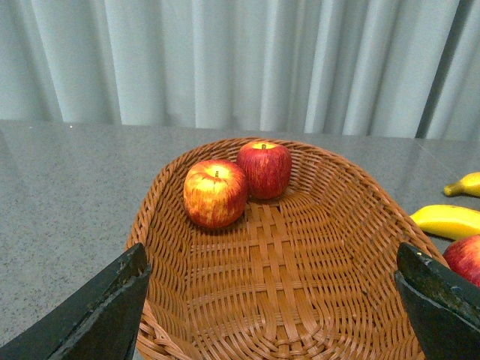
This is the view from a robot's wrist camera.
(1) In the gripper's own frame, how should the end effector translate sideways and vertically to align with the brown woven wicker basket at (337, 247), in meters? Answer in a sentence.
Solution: It's 0.092 m right and 0.140 m down in the gripper's frame.
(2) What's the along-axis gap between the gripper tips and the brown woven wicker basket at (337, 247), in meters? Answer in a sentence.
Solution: The axial distance from the jaws to the brown woven wicker basket at (337, 247) is 0.155 m.
